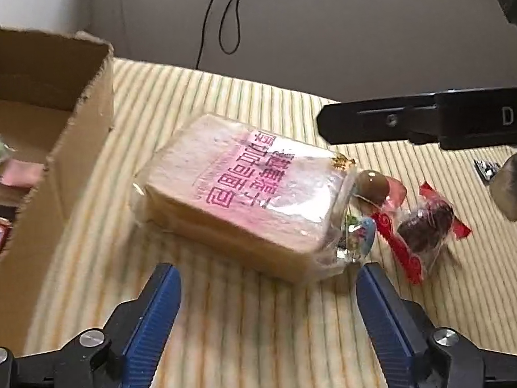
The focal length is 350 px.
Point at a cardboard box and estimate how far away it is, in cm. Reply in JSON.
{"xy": [37, 89], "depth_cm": 21.8}
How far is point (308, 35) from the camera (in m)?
0.593
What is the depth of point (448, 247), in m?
0.247
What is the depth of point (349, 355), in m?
0.173
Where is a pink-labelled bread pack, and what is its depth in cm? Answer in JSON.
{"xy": [267, 199], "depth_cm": 18.7}
